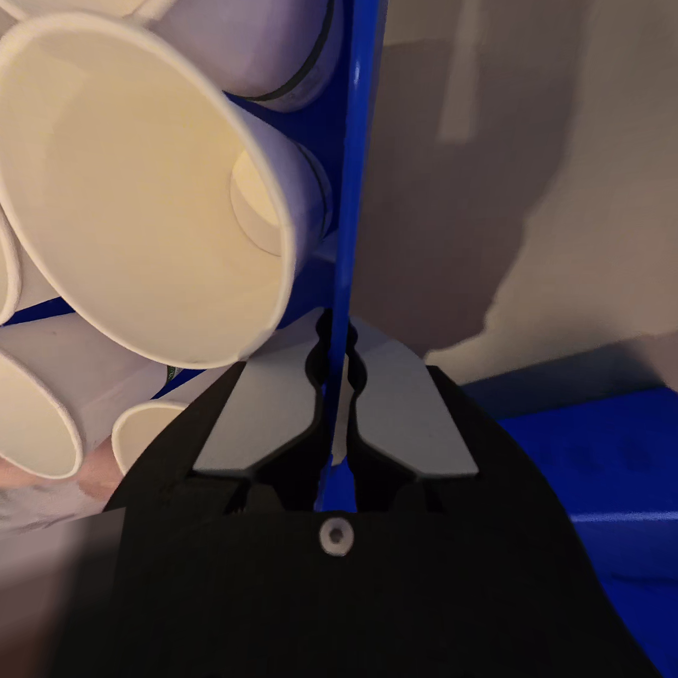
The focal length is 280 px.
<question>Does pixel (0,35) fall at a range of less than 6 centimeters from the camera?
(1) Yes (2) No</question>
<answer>2</answer>
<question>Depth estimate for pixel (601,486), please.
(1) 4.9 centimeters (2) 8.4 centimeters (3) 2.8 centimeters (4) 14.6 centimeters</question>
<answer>4</answer>
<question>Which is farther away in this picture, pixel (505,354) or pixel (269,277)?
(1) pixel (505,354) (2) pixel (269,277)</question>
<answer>1</answer>
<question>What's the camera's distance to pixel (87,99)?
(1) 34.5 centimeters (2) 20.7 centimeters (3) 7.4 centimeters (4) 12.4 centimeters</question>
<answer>3</answer>
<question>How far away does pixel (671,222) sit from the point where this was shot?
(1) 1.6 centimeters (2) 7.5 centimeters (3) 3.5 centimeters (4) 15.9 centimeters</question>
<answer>4</answer>
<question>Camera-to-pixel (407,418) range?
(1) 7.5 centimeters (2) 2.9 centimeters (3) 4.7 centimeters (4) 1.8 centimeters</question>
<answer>1</answer>
